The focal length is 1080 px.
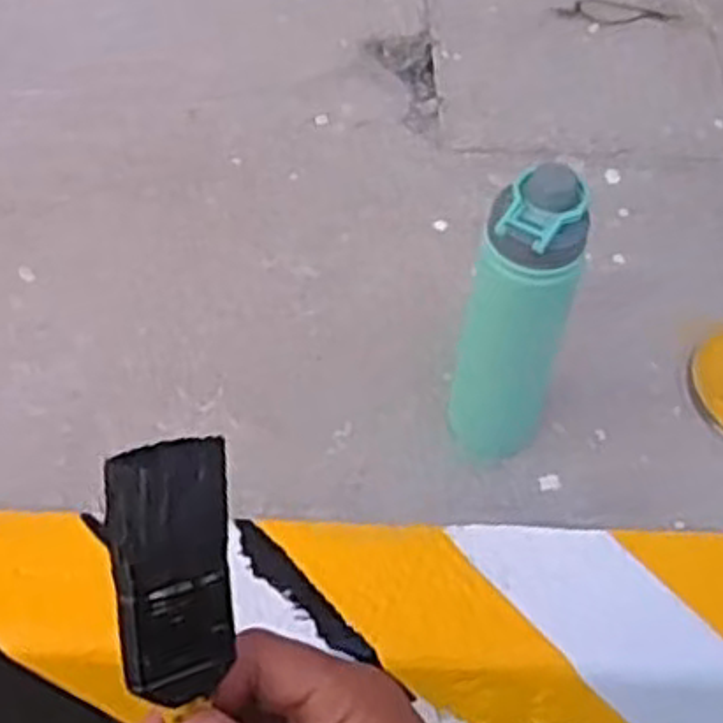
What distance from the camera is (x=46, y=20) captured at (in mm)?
1289

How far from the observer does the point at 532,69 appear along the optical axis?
4.098ft

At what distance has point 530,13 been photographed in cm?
133.3

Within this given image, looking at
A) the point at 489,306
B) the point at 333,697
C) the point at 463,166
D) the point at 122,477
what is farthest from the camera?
the point at 463,166

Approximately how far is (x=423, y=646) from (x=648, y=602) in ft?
0.596

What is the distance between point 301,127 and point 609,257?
0.357 meters

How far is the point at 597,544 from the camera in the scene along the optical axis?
0.841m

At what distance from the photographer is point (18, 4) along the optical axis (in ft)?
4.270

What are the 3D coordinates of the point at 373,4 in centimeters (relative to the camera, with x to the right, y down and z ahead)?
(1.5, -45.4, 134.3)

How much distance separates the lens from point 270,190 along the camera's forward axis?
3.561 ft

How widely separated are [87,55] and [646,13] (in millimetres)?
701

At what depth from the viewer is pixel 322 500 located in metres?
0.871

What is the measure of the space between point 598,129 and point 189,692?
0.955 metres

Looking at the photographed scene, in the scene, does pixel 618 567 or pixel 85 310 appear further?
pixel 85 310

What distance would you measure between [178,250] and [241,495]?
27.9cm

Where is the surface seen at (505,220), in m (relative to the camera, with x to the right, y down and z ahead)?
(0.096, -0.094, 0.710)

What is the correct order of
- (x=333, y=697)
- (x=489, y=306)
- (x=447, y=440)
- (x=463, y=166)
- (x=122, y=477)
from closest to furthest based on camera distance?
(x=122, y=477), (x=333, y=697), (x=489, y=306), (x=447, y=440), (x=463, y=166)

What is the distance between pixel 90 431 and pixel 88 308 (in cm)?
14.4

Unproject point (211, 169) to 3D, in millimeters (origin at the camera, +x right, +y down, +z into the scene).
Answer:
(-155, -199, 1107)

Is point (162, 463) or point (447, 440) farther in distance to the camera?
point (447, 440)

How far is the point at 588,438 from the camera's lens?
91.1cm

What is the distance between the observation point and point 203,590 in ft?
1.151

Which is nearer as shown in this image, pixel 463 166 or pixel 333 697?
pixel 333 697
